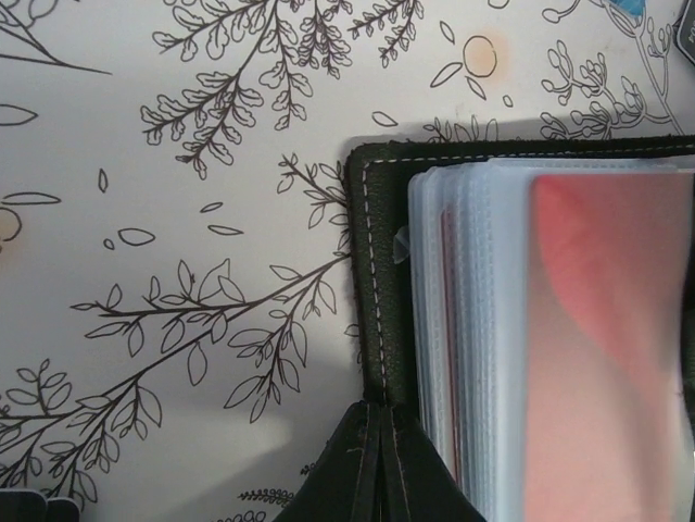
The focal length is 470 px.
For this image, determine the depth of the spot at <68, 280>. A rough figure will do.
It's about 0.07m away.
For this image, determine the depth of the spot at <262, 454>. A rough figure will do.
It's about 0.09m away.
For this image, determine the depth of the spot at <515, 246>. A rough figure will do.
It's about 0.08m away.
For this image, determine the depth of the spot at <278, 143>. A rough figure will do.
It's about 0.08m away.
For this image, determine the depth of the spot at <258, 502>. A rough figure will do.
It's about 0.09m away.
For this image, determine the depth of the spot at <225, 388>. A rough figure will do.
It's about 0.09m away.
